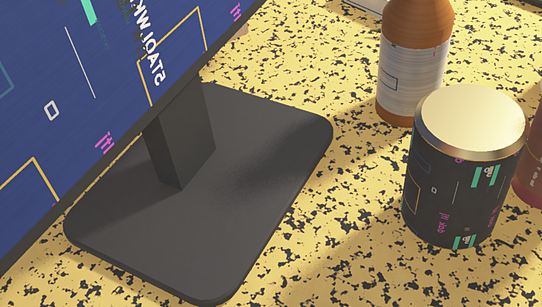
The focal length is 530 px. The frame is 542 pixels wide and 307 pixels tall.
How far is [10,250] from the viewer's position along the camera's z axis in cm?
29.9

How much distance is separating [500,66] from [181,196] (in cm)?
35.5

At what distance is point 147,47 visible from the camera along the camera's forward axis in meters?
0.349

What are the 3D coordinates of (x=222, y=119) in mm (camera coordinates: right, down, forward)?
(-48, -33, 522)

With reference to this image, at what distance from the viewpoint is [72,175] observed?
324 millimetres

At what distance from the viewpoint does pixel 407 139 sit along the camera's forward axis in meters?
0.497

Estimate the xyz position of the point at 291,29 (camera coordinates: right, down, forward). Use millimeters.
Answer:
(24, -148, 635)

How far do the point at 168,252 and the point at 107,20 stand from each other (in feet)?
0.630

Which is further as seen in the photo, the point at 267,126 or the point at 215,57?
the point at 215,57

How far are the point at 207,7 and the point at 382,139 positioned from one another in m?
0.207

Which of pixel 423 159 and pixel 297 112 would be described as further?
pixel 297 112

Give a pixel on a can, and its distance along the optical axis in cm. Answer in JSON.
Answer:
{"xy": [461, 164], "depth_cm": 34.1}

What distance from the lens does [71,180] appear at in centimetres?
32.4

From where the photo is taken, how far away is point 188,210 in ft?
1.471

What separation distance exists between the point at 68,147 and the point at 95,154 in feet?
0.080

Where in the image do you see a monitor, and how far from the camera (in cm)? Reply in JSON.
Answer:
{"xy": [103, 101], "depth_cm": 32.8}

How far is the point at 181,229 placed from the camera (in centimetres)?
43.5

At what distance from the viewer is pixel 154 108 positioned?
1.237 feet
